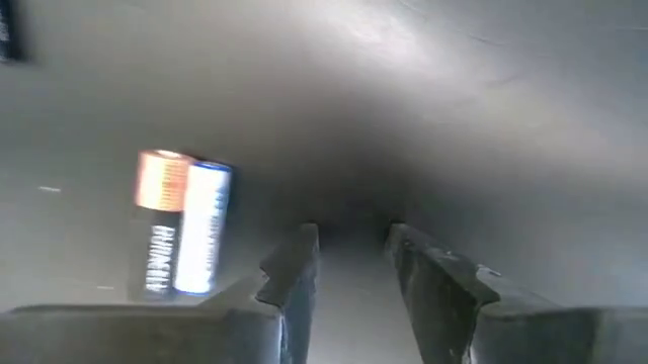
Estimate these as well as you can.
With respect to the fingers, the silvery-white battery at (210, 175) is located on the left.
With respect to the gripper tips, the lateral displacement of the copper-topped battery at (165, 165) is 5.3 centimeters to the left.
